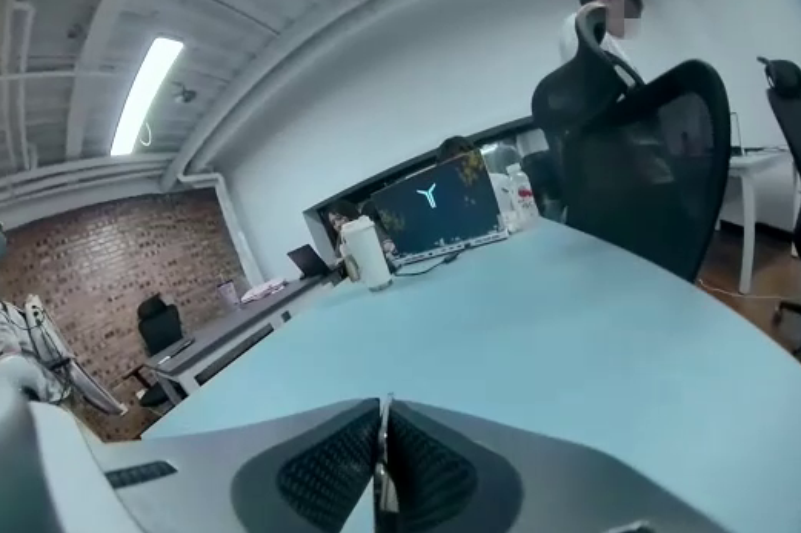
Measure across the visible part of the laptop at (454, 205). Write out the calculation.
True span ≈ 33.9 cm
Opposite edges: (385, 229), (493, 193)
Apparent span = √((493 - 385)² + (229 - 193)²) = 114 px
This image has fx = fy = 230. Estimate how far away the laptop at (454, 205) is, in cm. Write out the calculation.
Distance from the camera = focal length · true span / apparent span = 230 · 33.9 / 114 = 68.4 cm
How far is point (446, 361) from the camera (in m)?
0.251
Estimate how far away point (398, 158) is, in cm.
184.9
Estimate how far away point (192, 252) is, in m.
2.150
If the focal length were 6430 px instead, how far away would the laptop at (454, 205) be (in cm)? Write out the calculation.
Distance from the camera = focal length · true span / apparent span = 6430 · 33.9 / 114 = 1912.1 cm
